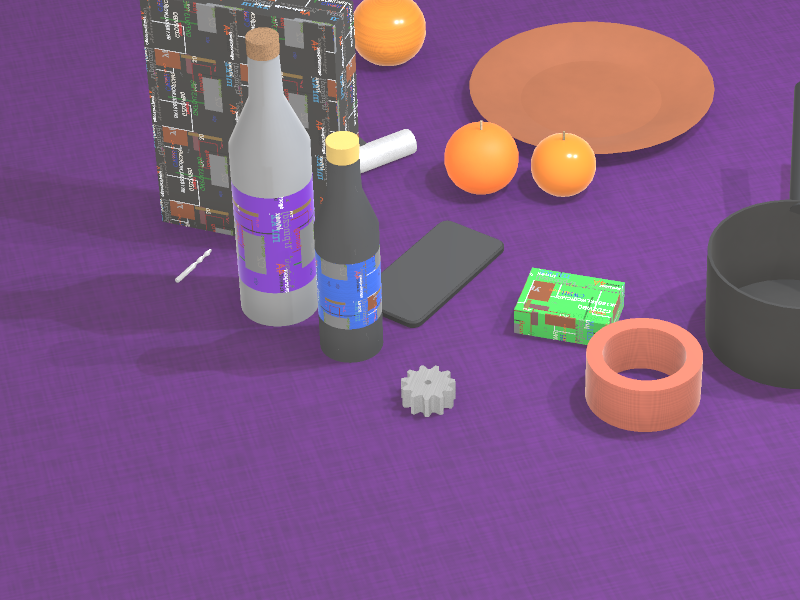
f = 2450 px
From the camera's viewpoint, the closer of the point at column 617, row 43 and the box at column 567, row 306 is the box at column 567, row 306.
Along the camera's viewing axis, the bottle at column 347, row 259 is 2.2m out.
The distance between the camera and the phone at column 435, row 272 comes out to 2.4m.
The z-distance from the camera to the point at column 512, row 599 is 2.0m.
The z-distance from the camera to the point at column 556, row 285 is 2.3m.
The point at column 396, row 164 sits 2.6m from the camera.
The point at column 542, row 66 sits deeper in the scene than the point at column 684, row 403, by 0.5m.
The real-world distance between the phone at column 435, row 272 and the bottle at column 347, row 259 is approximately 0.2m.
